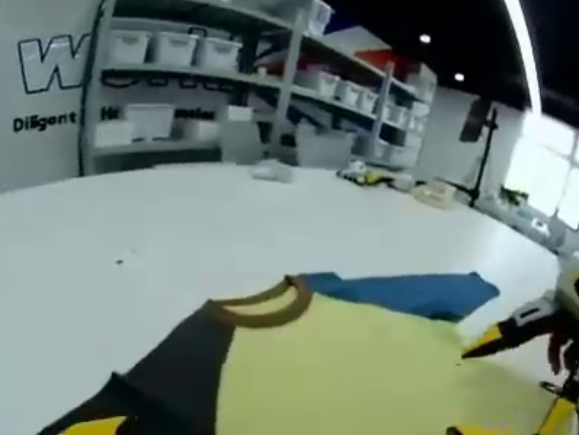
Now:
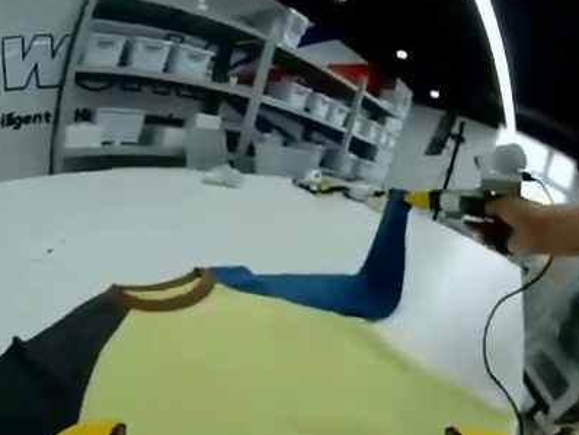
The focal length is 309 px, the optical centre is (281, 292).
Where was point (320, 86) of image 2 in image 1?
[347, 73]
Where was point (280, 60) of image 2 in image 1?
[306, 49]
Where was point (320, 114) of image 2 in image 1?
[350, 101]
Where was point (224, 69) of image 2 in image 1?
[251, 60]
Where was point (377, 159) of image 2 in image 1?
[407, 144]
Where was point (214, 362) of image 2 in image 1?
[336, 378]
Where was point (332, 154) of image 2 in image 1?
[363, 142]
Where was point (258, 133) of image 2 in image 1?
[289, 123]
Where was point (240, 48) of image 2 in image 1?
[265, 39]
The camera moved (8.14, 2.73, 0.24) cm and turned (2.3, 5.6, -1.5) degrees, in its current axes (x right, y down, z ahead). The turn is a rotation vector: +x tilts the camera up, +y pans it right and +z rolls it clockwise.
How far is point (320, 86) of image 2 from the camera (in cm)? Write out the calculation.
Same point in image 1: (347, 73)
Lens distortion: too large to triangulate
Estimated depth ≈ 319.6 cm
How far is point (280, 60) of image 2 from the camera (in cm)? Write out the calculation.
Same point in image 1: (306, 49)
Lens distortion: too large to triangulate
Estimated depth ≈ 246.0 cm
